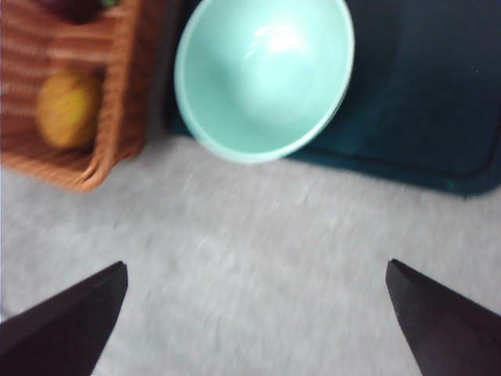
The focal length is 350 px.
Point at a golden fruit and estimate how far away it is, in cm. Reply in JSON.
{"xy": [69, 107], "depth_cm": 30.6}
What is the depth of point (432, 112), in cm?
22.7
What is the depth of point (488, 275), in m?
0.22
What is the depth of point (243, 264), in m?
0.29
